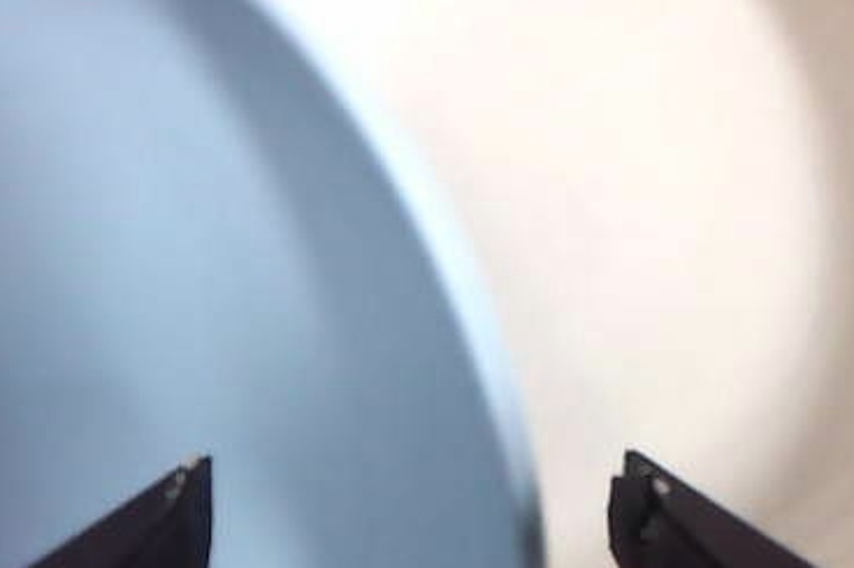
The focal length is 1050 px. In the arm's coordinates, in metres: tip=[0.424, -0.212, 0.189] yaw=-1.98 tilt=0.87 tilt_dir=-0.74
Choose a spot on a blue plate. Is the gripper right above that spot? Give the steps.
Blue plate: at (56, 230)
Going straight down, the gripper lands at: (329, 550)
Offset right in the image ≈ -0.048 m
Offset up in the image ≈ 0.060 m
Image right, in the arm's axes = (cos(yaw), sin(yaw)) = (cos(-1.98), sin(-1.98)) = (-0.398, -0.917)
Image up, in the arm's axes = (-sin(yaw), cos(yaw)) = (0.917, -0.398)
Move = offset right · image right + offset up · image up = -0.048 · (-0.398, -0.917) + 0.060 · (0.917, -0.398) = (0.074, 0.020) m
Target = tip + move = (0.424, -0.212) + (0.074, 0.020) = (0.498, -0.192) m
Distance to move = √(0.074² + 0.020²) = 0.077 m
Lined up (within 0.02 m)? 0.077 ≥ 0.02, so no
